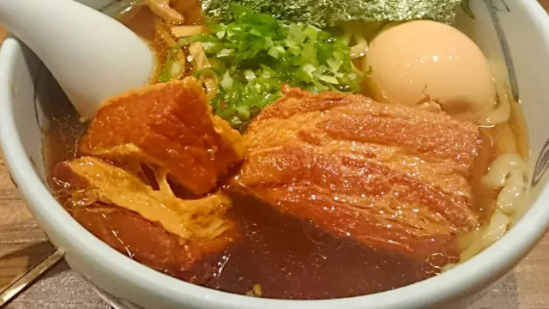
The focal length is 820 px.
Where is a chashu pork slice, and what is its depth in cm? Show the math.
Position in the image: (364, 170)
Edge pixels: (246, 141), (471, 197)
Size in pixels = √((471 − 246)² + (197 − 141)²) = 232 px
Real size ≈ 7.5 cm
Depth = focal length × real size ÷ size in pixels = 820 × 7.5 ÷ 232 = 26.5 cm
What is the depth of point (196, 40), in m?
0.315
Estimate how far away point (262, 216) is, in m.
0.265
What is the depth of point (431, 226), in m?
0.255
